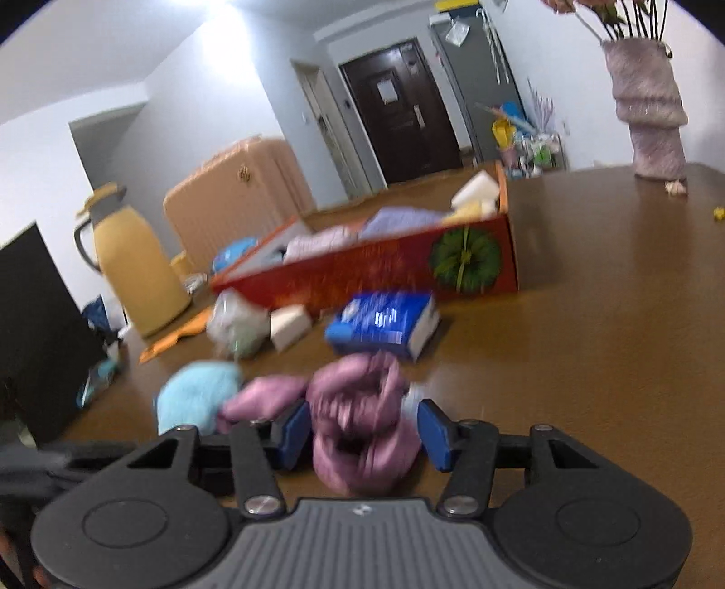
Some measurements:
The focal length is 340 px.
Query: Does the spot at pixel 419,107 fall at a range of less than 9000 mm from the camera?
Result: yes
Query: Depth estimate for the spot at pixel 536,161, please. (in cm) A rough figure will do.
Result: The depth is 157 cm.
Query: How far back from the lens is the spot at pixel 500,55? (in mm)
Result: It's roughly 1952 mm from the lens.
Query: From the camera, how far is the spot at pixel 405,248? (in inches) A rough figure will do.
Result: Looks like 10 in.
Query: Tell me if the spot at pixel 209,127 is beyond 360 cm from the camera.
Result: no
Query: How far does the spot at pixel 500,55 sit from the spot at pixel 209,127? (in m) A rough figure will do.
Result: I get 2.70 m.
